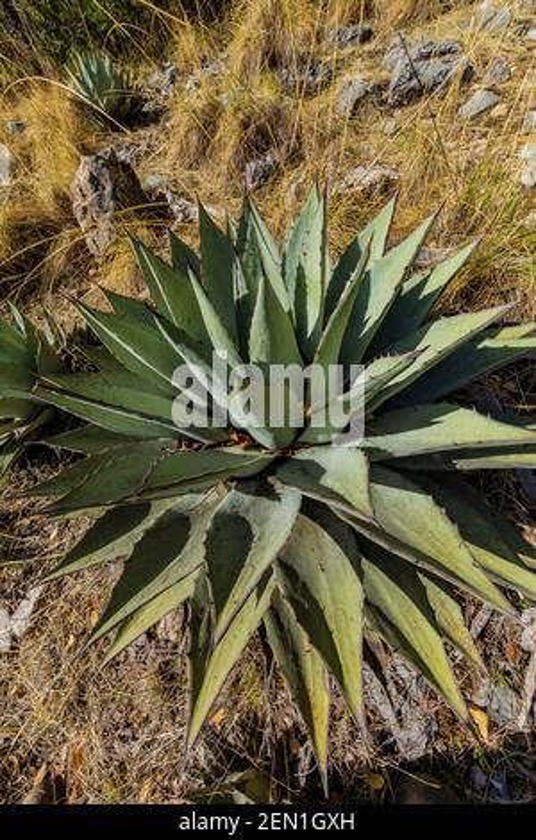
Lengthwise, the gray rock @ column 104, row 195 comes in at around 0.34 metres.
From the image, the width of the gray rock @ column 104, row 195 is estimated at 0.24 metres.
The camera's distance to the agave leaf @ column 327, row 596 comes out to 1.53 metres.
